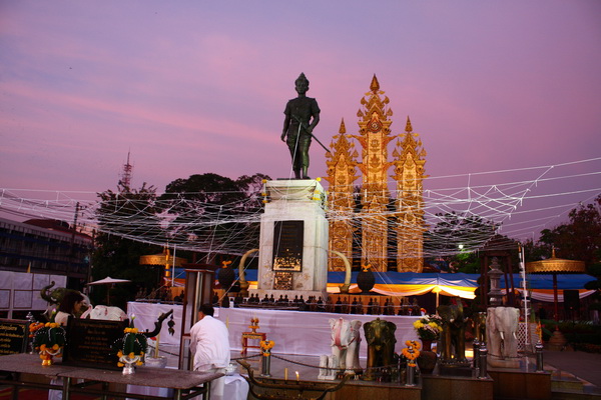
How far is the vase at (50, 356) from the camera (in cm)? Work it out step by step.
Endpoints: (39, 353), (61, 353)
Physical size ≈ 27.5 cm
Size in the image = 61 − 39 = 22 px
Focal length ≈ 510 px
Depth = focal length × physical size / size in the image = 510 × 27.5 / 22 = 637.5 cm
